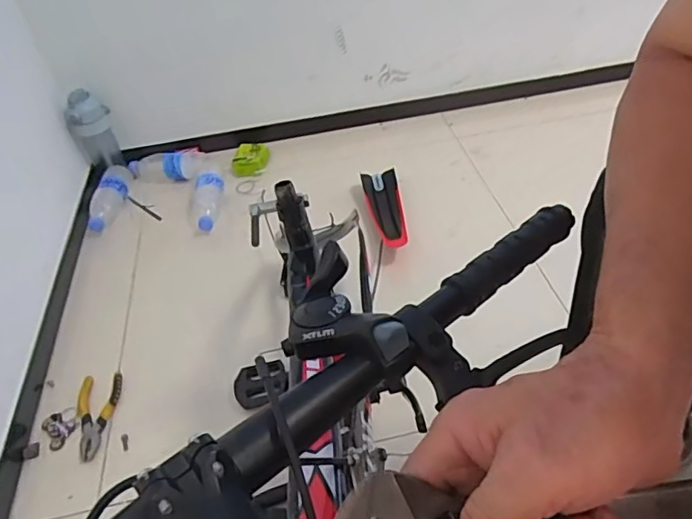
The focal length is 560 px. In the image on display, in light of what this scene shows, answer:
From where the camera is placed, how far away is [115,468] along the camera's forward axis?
0.85 meters

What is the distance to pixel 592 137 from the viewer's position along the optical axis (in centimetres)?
132.4

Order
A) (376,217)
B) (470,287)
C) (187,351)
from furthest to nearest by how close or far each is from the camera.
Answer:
(376,217) > (187,351) > (470,287)

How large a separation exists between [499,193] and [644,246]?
3.497ft

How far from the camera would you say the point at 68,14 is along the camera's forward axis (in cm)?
145.8

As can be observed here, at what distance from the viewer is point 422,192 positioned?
4.281 ft

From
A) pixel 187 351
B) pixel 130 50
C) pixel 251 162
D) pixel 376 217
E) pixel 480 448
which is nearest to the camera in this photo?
pixel 480 448

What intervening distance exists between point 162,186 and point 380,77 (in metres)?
0.62

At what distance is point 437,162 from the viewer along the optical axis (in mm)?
1393

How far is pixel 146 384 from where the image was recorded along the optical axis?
3.201 ft

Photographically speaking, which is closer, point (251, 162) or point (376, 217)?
point (376, 217)

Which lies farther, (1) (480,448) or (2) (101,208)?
(2) (101,208)

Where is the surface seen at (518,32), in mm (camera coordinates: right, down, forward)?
(454, -597, 1444)

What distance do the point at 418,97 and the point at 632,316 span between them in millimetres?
1343

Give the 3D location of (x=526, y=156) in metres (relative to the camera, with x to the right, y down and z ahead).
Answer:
(0.451, -0.256, 1.369)

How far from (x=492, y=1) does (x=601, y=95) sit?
1.250 ft

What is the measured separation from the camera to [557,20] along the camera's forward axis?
1.43 meters

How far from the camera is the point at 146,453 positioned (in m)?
0.86

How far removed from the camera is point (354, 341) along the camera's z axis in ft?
1.00

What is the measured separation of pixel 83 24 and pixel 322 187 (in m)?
0.79

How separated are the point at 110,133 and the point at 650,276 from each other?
1.34m

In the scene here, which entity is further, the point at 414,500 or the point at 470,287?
the point at 470,287

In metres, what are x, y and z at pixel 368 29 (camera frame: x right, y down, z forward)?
(0.057, -0.577, 1.402)
